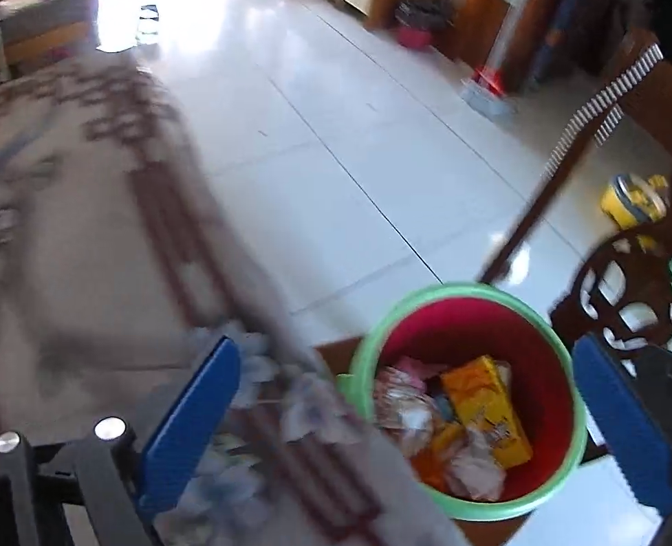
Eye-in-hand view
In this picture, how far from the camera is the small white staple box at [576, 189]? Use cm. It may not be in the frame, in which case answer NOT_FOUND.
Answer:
NOT_FOUND
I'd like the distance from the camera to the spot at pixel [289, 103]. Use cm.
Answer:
167 cm
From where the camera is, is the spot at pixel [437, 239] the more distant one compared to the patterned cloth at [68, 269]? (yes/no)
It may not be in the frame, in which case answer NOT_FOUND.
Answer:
yes
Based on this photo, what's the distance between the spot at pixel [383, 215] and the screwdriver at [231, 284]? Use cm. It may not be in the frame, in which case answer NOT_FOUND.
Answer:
NOT_FOUND
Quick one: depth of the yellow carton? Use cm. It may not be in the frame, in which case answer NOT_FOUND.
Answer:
42 cm
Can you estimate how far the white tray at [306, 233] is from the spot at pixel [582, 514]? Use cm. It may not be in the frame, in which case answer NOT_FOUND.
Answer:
NOT_FOUND
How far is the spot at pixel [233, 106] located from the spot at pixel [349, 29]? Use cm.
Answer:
103 cm
